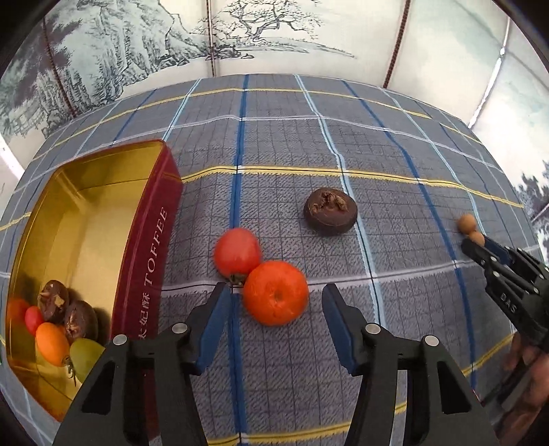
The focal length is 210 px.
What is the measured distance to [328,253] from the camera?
0.156 m

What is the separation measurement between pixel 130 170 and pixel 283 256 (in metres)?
0.173

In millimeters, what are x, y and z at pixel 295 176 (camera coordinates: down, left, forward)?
(-53, -19, 194)

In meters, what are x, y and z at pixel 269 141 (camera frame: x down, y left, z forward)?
(-0.102, 0.007, 0.221)

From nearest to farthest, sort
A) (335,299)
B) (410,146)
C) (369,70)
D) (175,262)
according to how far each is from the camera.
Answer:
(335,299)
(175,262)
(410,146)
(369,70)

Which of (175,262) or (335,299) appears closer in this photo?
(335,299)

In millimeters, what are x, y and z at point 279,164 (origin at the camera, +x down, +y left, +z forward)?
(-66, -4, 200)

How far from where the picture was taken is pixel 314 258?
0.503ft

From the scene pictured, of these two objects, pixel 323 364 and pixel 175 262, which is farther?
pixel 175 262

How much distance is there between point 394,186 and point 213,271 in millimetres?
197

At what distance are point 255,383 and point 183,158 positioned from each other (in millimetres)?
218

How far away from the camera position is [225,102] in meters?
0.274

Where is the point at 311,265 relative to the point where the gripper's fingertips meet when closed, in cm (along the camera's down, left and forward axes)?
(-1.0, -2.6, 2.0)

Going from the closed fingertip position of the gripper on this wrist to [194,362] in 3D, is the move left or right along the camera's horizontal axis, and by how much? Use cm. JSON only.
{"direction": "left", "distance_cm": 2.8}

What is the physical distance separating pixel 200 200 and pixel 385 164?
206 mm

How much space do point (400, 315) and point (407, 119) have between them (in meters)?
0.351

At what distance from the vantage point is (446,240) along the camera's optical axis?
0.547ft

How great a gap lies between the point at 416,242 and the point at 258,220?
0.478 ft

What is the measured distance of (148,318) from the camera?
11.0cm

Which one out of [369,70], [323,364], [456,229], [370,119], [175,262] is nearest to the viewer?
[323,364]

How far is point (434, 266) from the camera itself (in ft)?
0.499

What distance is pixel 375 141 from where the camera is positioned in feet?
0.779

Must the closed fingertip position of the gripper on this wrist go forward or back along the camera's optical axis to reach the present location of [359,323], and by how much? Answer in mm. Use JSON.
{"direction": "back", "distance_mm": 55}

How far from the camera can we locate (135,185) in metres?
0.181

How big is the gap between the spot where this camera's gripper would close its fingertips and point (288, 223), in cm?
5.7

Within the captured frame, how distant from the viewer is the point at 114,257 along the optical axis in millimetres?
144

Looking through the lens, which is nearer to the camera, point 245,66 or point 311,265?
point 311,265
